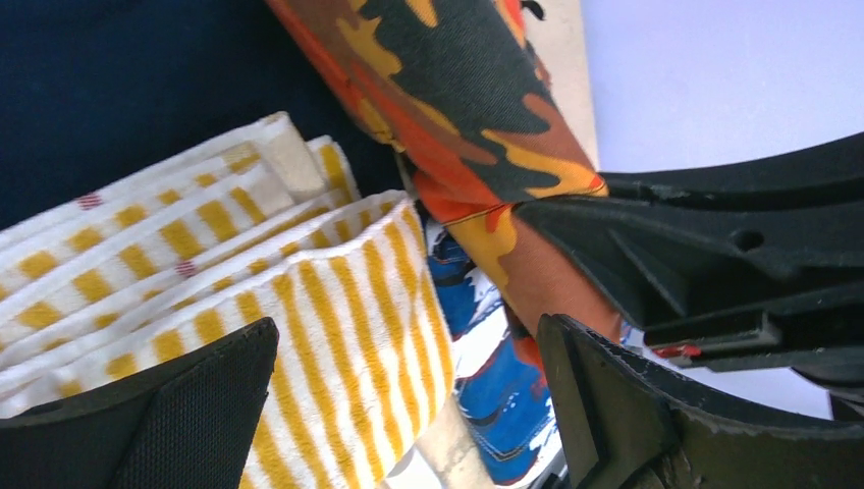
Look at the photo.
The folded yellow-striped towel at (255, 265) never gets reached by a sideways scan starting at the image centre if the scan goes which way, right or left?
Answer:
Right
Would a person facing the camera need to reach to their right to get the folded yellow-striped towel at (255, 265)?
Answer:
Yes
